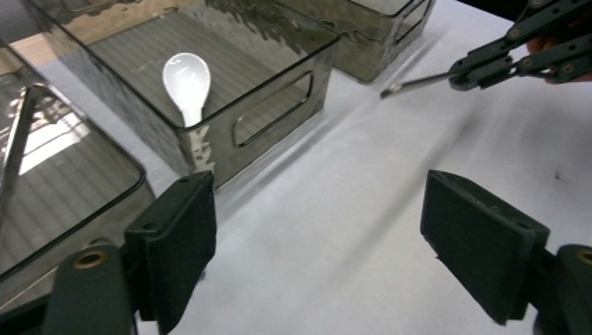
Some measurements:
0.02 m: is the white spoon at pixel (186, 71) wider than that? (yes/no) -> Yes.
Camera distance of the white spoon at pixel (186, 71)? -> 0.286 m.
